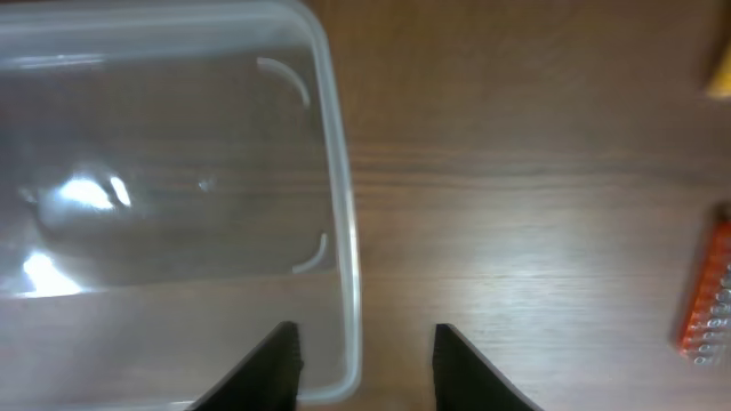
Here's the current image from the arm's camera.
The distance from the camera to the container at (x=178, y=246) is 27 centimeters.
Relative to the end effector, the container falls on the left.
